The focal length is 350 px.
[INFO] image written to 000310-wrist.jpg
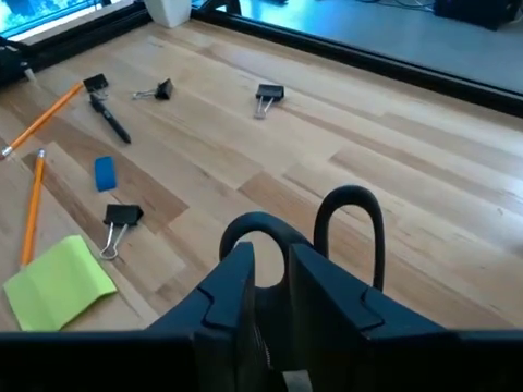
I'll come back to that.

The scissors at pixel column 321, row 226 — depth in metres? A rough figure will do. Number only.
0.14

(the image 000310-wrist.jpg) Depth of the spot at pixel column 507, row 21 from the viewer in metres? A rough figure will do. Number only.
2.53

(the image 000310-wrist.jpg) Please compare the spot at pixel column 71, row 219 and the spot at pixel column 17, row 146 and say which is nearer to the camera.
spot at pixel column 71, row 219

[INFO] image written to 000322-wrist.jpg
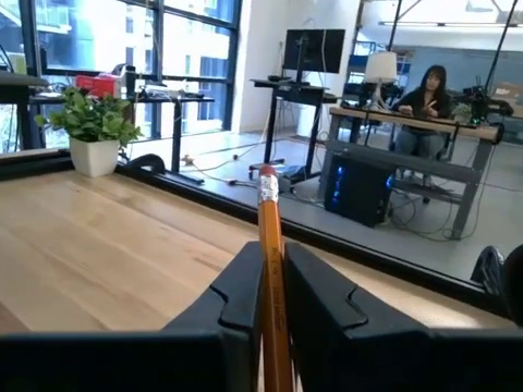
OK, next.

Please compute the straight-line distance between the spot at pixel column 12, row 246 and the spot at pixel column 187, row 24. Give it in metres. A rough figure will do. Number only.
5.17

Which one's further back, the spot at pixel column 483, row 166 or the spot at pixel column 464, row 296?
spot at pixel column 483, row 166

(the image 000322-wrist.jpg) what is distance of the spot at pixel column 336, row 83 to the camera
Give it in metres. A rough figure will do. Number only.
4.25

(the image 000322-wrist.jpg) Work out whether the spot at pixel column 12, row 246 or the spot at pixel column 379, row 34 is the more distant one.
spot at pixel column 379, row 34

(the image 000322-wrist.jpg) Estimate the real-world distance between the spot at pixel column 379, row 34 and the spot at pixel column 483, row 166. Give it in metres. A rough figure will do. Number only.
2.87

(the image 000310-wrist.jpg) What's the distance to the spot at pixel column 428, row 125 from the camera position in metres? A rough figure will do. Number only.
0.41

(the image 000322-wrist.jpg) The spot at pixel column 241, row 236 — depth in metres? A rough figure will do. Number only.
0.50

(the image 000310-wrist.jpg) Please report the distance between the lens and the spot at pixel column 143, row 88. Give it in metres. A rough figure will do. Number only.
0.51

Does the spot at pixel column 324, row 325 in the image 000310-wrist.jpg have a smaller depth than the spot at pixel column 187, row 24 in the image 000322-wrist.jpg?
yes

